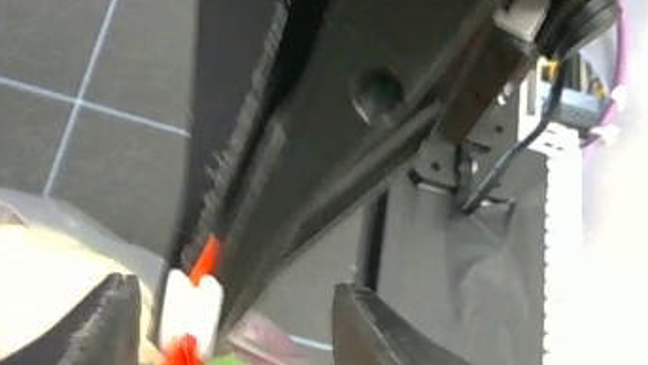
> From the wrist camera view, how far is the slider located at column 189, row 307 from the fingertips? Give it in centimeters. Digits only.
1.1
